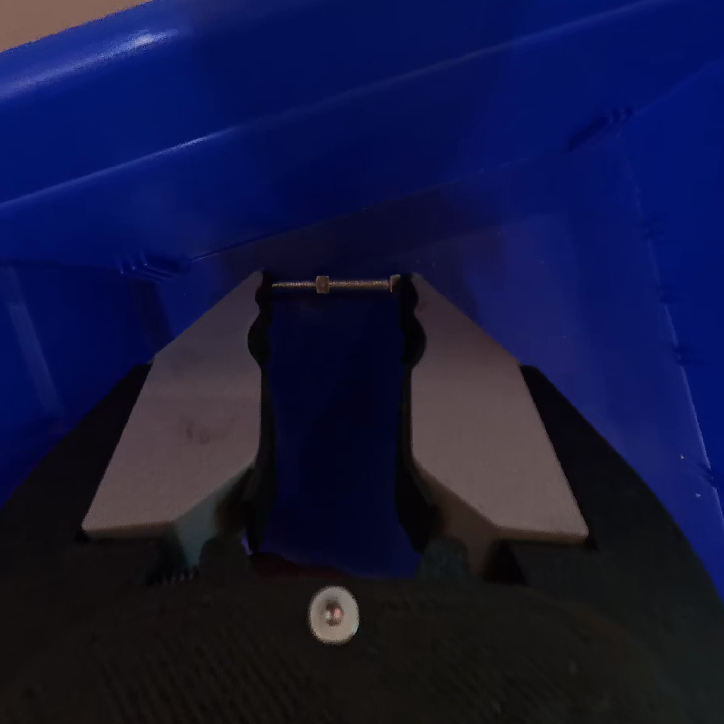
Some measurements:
From the look of it, the small nut @ column 322, row 284 is fourteen centimetres from the camera.
In this image, the depth of the blue bin @ column 325, row 68 is roughly six centimetres.
The distance between the lens and the thin metal bolt @ column 358, row 285 is fourteen centimetres.
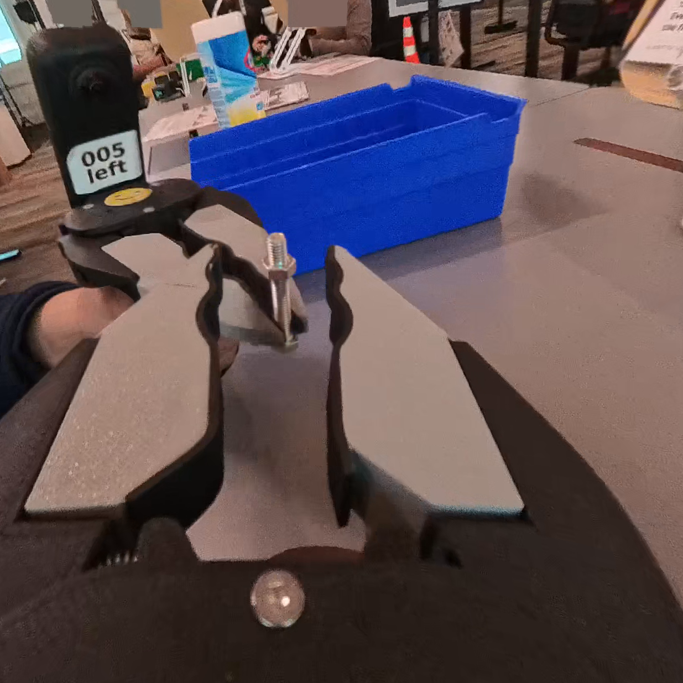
From the look of it, the wipes canister @ column 225, row 71 is sixty-four centimetres from the camera.
In this image, the depth of the bolt @ column 283, row 306 is roughly fifteen centimetres.
The distance between the lens and the blue bin @ column 378, row 186 is thirty-six centimetres.
